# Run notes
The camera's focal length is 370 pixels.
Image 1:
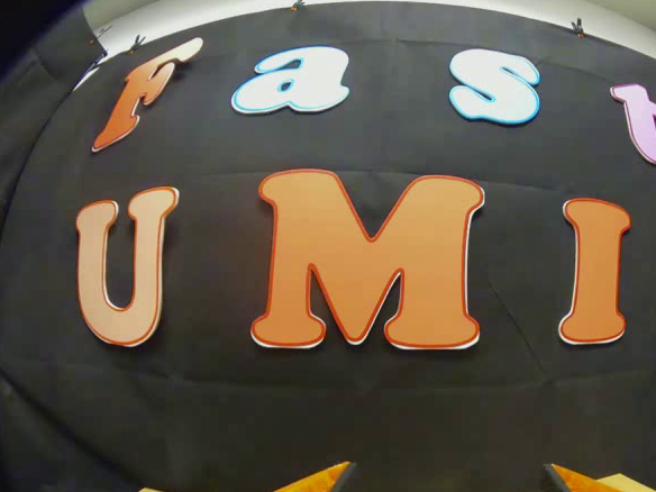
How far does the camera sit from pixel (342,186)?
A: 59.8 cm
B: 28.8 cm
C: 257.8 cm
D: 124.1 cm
A
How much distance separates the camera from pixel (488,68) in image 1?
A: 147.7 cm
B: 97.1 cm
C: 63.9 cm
C
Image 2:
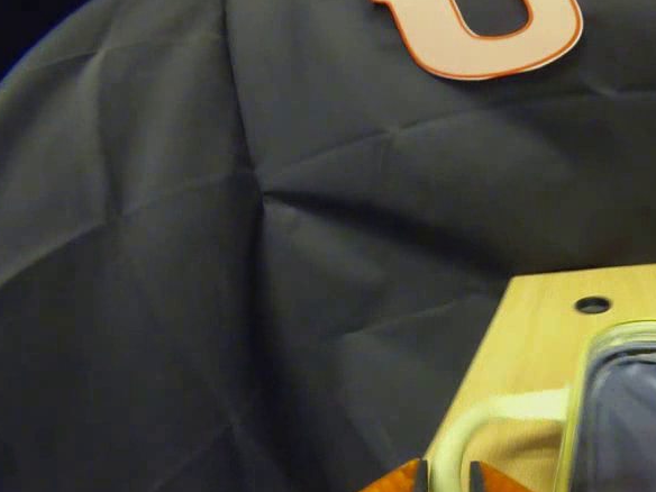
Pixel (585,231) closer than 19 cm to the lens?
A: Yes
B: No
B
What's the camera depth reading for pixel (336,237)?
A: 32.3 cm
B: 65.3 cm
B
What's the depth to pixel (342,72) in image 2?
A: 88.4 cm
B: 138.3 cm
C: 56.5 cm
C
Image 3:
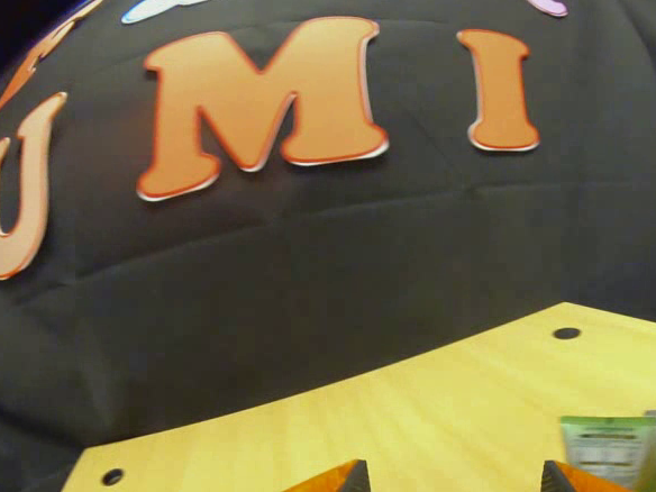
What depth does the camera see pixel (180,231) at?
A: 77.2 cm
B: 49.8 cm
B
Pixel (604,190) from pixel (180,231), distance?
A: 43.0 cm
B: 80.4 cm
B
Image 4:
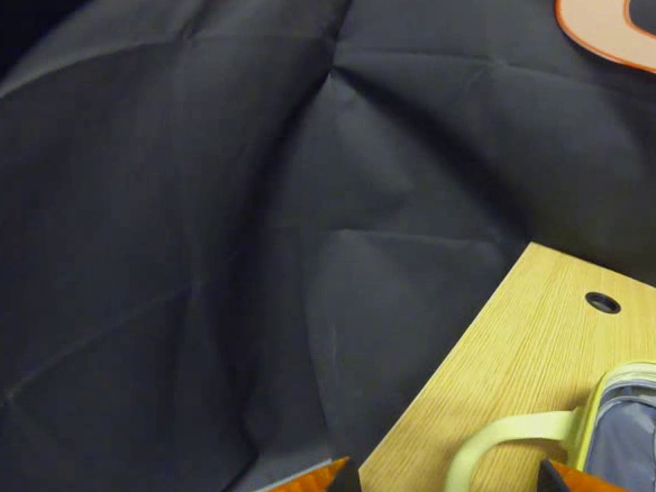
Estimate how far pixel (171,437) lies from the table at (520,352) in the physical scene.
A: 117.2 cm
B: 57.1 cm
B
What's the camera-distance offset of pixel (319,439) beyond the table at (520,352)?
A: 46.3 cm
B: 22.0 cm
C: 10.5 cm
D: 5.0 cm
A
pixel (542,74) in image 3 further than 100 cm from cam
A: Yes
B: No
B
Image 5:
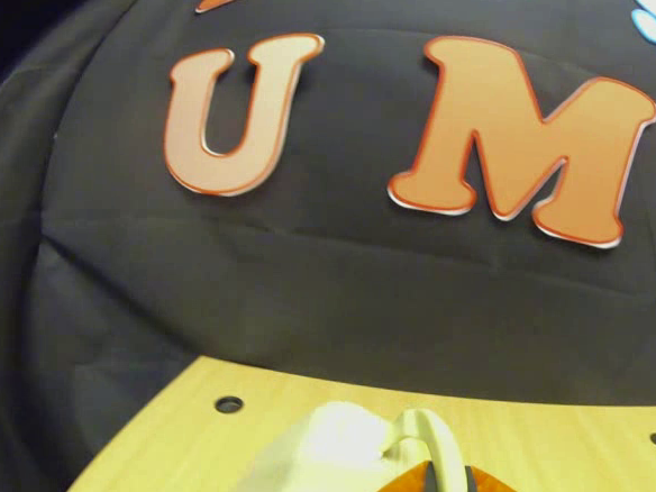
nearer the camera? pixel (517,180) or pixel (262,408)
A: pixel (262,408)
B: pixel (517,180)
B
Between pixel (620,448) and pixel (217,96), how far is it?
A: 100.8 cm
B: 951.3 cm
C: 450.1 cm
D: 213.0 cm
A
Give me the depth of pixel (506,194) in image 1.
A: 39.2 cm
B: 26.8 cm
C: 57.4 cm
C
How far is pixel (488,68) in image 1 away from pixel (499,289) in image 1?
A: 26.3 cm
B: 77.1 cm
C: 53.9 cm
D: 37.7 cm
C
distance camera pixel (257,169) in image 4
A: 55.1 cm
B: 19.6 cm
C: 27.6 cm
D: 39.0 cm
A
